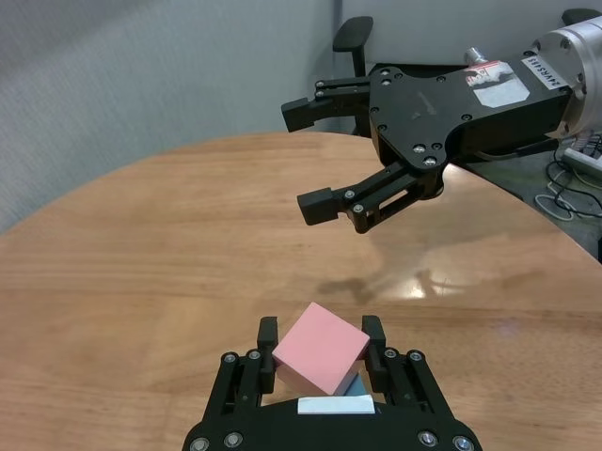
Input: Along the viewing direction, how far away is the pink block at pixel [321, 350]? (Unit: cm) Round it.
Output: 15
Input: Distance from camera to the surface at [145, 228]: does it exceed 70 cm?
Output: no
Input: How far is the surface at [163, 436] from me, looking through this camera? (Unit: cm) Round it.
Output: 23
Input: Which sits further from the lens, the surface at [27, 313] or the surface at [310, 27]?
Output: surface at [310, 27]
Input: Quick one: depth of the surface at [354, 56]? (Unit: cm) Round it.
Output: 109
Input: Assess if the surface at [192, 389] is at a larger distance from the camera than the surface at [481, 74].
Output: yes
